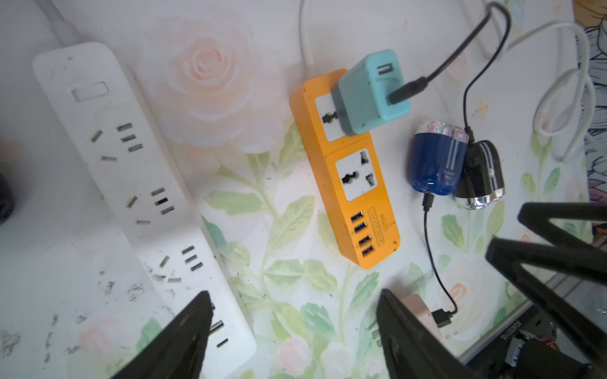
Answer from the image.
Input: Direction check: does moving the white power strip at x=95, y=98 to the teal adapter at x=361, y=91 mean going left or right in the image?
Output: right
Input: Hey, can you tell me if the teal adapter at x=361, y=91 is wider than 0.028m? True or false?
Output: true
